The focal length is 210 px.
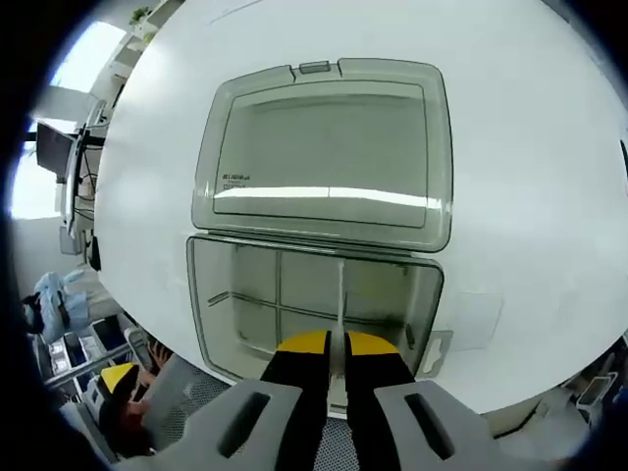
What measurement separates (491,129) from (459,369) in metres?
0.212

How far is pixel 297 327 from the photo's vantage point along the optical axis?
6.29 inches

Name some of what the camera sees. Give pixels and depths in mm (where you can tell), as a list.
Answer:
- faint flat clear rectangle [474, 309]
- box tray [255, 298]: 165 mm
- thin clear divider [340, 289]

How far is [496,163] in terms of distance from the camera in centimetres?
11.6

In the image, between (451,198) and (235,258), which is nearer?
(451,198)

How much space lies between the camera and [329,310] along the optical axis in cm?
15.3

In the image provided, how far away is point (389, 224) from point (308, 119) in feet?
0.288

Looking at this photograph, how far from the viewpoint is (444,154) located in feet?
0.309

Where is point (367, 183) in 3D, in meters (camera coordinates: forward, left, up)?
(0.117, -0.021, 0.032)

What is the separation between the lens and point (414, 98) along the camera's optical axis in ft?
0.331

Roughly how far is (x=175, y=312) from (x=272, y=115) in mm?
253

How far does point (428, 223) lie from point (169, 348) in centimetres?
37.8

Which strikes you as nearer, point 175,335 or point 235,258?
point 235,258

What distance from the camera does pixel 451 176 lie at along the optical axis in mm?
93

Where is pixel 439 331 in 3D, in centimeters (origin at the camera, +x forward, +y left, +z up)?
(9.7, -6.1, -5.2)

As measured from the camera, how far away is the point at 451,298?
0.439 ft

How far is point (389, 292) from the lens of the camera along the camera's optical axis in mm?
142
